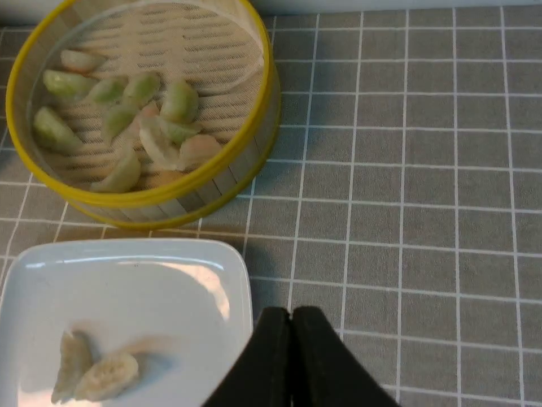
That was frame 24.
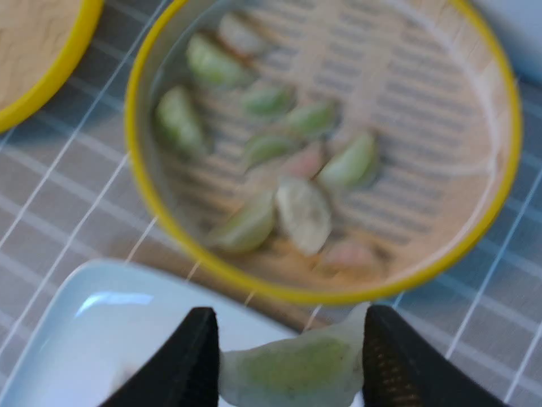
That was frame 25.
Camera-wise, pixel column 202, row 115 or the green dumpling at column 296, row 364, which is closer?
Closer: the green dumpling at column 296, row 364
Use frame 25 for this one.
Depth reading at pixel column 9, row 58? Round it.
It's about 16 inches away.
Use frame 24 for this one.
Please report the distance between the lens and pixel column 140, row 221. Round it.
Depth: 19 inches.
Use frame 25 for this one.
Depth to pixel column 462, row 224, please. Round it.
Looks like 13 inches.
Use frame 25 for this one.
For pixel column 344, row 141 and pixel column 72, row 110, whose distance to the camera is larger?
It would be pixel column 72, row 110.
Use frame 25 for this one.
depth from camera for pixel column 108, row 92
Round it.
That's 17 inches.
